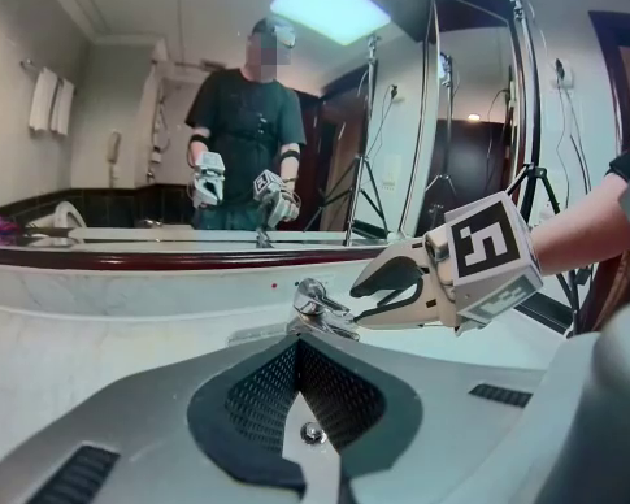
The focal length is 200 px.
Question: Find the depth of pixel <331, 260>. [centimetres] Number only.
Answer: 45.5

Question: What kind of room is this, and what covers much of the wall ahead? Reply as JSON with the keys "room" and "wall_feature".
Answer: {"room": "bathroom", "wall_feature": "large mirror"}

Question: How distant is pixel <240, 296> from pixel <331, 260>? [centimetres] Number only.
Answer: 21.6

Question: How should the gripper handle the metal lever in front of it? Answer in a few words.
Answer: Grip it lightly and move it gently.

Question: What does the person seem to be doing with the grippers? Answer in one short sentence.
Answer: They seem to be operating the sink's faucet with a hand-worn gripper.

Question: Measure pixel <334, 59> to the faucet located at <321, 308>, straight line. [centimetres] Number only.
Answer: 203.6

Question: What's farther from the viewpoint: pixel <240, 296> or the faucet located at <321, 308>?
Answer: pixel <240, 296>

